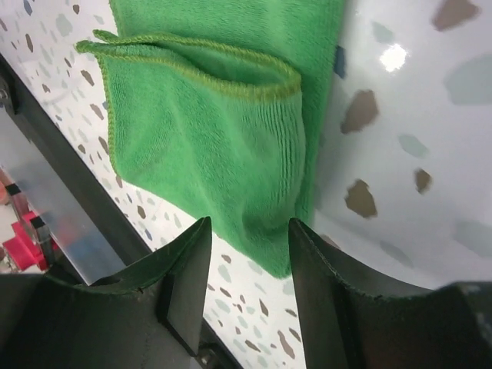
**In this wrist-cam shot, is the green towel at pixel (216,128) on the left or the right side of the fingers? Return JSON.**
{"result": "left"}

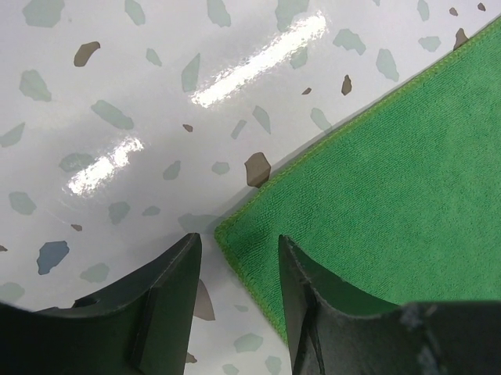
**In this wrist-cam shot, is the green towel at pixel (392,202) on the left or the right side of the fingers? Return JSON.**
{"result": "right"}

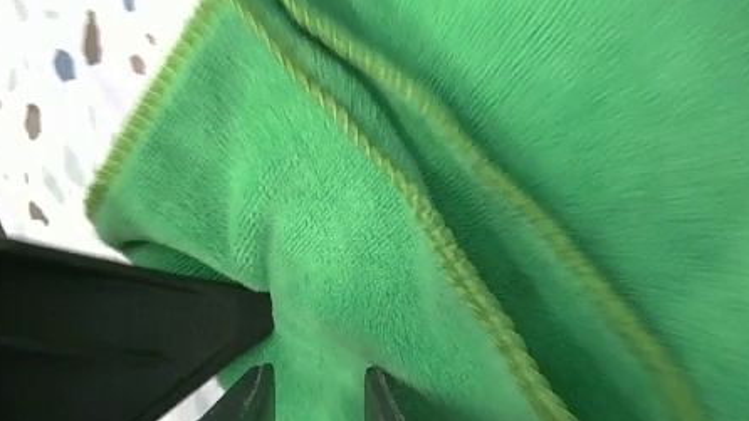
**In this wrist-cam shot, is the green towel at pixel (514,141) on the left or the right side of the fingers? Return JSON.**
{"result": "right"}

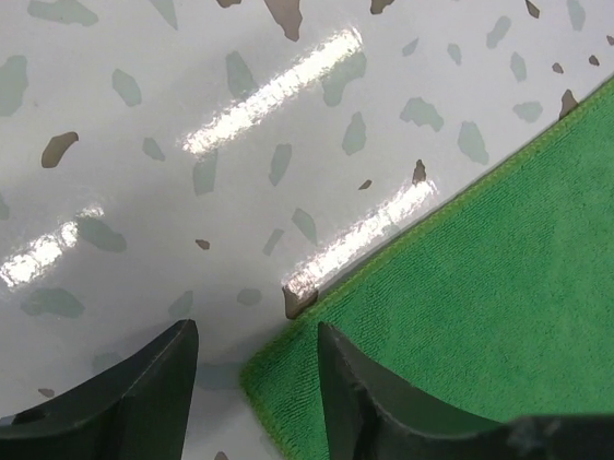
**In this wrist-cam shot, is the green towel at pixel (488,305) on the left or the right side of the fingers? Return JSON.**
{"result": "right"}

